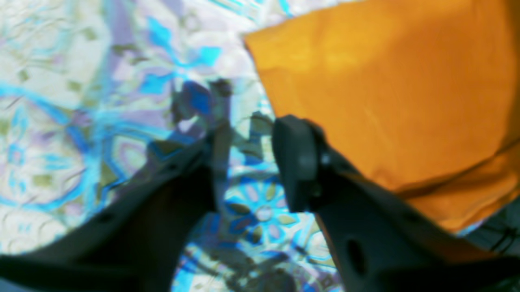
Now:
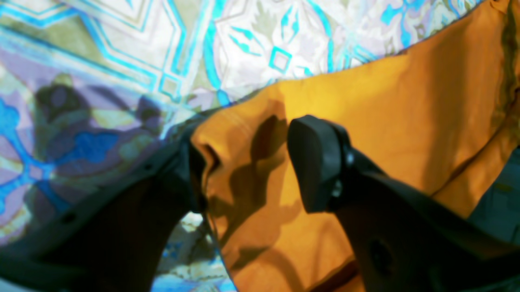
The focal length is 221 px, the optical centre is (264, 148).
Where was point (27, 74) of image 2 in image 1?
[182, 17]
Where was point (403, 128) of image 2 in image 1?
[470, 51]
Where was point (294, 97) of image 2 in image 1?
[345, 22]
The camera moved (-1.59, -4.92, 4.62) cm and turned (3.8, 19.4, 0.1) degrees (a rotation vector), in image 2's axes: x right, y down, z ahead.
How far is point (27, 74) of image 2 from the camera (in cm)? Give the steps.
Match in image 1: (182, 17)
Lens distortion: too large to triangulate
Estimated depth ≈ 7.5 cm
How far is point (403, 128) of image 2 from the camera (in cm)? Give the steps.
Match in image 1: (470, 51)
Lens distortion: small
Without the rotation = (470, 51) rotated by (-3.8, -19.4, -0.1) degrees = (358, 85)
Parallax in x = 358 − 403 = -45 px
Pixels from centre = 358 − 264 = 94 px
Depth = (focal length × move right − pixels from centre × move ahead) / parallax = (221 × (-1.59) − 94 × 4.62) / (-45) = (-351.39 − 434.28) / (-45) = -785.67 / (-45) = 17.5 cm
